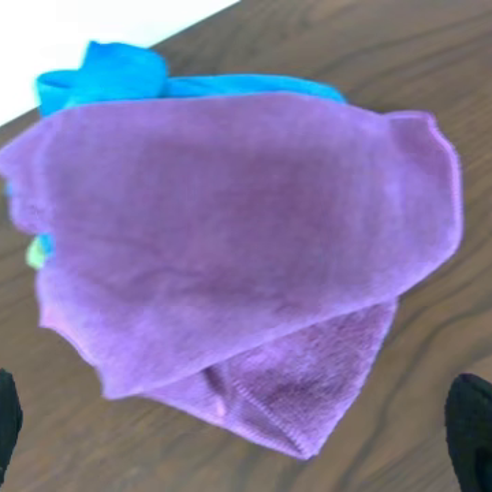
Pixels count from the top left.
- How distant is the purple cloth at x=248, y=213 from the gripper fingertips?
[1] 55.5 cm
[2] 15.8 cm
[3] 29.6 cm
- 2
